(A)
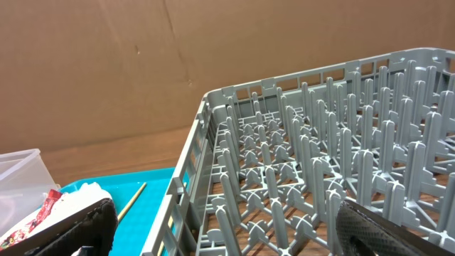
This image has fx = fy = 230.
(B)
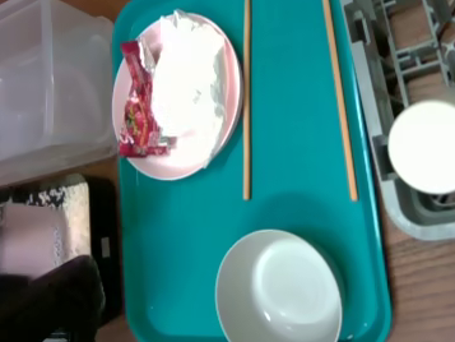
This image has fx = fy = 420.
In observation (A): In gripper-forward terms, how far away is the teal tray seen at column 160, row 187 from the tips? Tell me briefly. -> About 26.5 cm, forward only.
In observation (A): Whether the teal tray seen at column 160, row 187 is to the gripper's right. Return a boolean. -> False
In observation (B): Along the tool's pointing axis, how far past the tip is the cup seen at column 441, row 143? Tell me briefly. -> Around 14.9 cm forward.
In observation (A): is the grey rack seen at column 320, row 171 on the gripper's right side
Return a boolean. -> True
